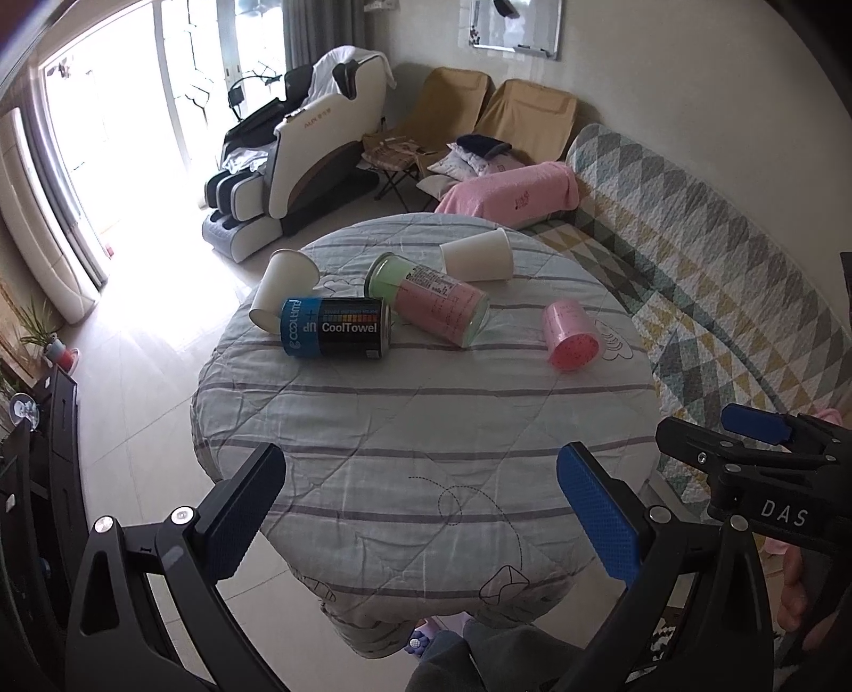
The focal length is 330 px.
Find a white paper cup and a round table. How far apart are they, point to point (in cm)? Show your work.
White paper cup: at (480, 256), depth ≈ 40.2 cm
Round table: at (426, 437), depth ≈ 31.0 cm
Offset across the image ≈ 21.6 cm
Depth offset = 40.2 − 31.0 = 9.2 cm
Straight-line distance = √(offset across the image² + depth offset²) = √(21.6² + 9.2²) = 23.5 cm
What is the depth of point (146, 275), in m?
1.62
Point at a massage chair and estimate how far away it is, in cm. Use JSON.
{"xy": [298, 160], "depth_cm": 142.4}
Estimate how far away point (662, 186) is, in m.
0.87
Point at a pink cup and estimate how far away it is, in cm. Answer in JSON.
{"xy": [570, 336], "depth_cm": 31.4}
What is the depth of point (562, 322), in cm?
33.3
